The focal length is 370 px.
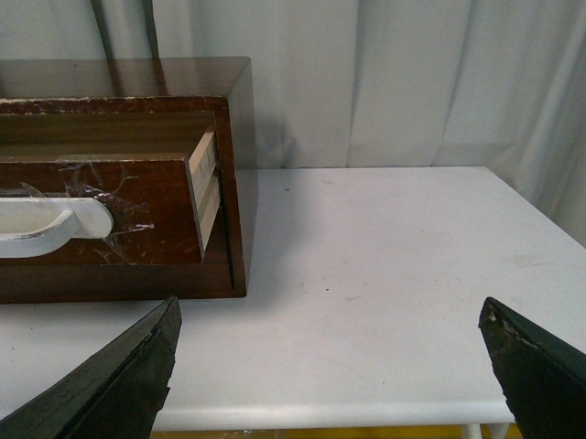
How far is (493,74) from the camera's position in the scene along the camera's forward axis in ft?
1.923

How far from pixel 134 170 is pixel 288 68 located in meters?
0.429

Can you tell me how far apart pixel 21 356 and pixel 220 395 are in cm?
19.6

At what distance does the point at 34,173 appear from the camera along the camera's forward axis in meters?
0.217

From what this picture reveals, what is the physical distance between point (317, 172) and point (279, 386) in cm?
44.8

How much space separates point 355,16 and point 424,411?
51.4cm

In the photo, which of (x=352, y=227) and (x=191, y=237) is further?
(x=352, y=227)

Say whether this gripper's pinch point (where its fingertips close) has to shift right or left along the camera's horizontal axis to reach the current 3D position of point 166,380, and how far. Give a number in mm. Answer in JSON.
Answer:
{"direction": "left", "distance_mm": 40}

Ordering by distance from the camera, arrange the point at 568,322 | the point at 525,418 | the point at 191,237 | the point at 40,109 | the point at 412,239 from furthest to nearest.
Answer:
1. the point at 412,239
2. the point at 568,322
3. the point at 40,109
4. the point at 191,237
5. the point at 525,418

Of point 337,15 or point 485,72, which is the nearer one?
point 337,15

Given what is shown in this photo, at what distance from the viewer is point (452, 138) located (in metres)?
0.656

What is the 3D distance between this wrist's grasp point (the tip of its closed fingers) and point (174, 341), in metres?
0.040

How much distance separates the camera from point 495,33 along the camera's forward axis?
552 mm

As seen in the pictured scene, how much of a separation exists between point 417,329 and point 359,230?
0.612ft

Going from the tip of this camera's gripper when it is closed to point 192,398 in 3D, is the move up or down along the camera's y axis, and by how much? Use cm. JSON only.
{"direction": "down", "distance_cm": 12.2}

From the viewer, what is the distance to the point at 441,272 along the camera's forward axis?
1.438 feet

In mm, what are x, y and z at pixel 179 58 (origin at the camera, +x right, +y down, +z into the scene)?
(-163, -239, 520)

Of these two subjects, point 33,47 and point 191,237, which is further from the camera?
point 33,47

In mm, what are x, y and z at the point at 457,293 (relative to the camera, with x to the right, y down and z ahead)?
(184, 78, 406)

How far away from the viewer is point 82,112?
285mm

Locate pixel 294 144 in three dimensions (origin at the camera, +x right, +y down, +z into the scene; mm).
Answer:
(2, -144, 659)

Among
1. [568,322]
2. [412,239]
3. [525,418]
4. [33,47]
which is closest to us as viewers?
[525,418]

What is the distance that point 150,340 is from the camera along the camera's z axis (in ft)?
0.267

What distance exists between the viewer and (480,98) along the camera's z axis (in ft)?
2.000

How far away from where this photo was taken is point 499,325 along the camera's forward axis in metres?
0.091

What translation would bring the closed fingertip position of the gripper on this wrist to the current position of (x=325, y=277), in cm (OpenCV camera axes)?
(3.0, 4.1, 33.0)

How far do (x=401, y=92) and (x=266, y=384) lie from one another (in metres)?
0.503
